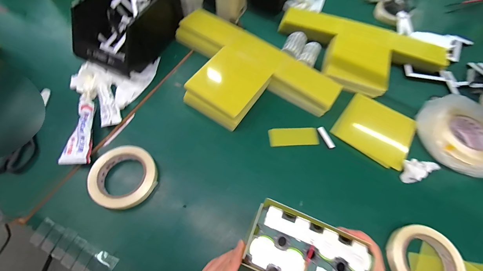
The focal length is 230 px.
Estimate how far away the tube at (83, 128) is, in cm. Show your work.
Endpoints: (85, 96), (61, 165)
True span ≈ 14.7 cm
Span in the image = √((85 - 61)² + (165 - 96)²) = 73 px
Distance from the camera = focal length × true span / span in the image = 230 × 14.7 / 73 = 46.3 cm
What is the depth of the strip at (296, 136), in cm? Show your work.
Endpoints: (268, 137), (318, 135)
True span ≈ 10.9 cm
Span in the image = √((318 - 268)² + (137 - 135)²) = 50 px
Distance from the camera = focal length × true span / span in the image = 230 × 10.9 / 50 = 50.1 cm
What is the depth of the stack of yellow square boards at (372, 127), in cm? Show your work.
Endpoints: (343, 111), (409, 149)
True span ≈ 16.9 cm
Span in the image = √((409 - 343)² + (149 - 111)²) = 76 px
Distance from the camera = focal length × true span / span in the image = 230 × 16.9 / 76 = 51.1 cm
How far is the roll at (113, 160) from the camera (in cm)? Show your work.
Endpoints: (87, 177), (157, 177)
True span ≈ 13.1 cm
Span in the image = 157 - 87 = 70 px
Distance from the camera = focal length × true span / span in the image = 230 × 13.1 / 70 = 43.0 cm
